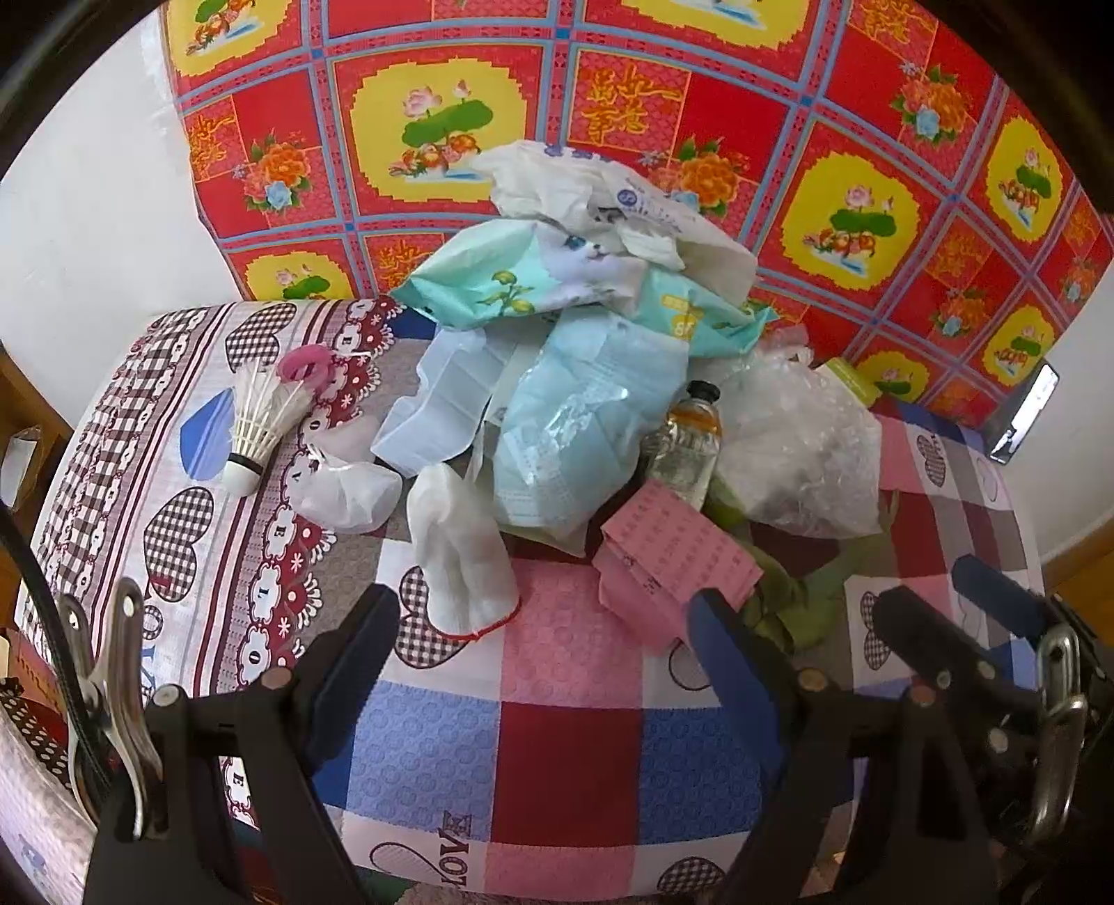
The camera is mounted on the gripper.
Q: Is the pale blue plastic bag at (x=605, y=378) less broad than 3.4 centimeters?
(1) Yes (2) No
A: 2
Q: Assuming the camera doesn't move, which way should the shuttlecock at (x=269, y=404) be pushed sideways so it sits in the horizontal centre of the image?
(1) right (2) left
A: 1
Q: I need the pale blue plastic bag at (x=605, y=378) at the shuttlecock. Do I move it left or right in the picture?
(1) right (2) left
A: 2
